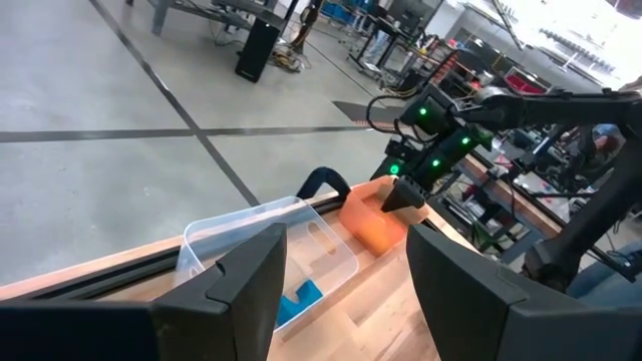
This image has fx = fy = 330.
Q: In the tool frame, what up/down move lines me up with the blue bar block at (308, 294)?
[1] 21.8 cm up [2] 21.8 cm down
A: 2
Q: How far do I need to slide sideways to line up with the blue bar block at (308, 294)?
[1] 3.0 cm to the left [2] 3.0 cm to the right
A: 1
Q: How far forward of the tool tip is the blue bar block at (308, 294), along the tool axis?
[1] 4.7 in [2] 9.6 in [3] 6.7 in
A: 2
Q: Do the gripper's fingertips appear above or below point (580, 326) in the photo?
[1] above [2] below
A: 1
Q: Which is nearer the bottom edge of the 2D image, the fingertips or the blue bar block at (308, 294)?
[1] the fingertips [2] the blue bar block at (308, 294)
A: 2
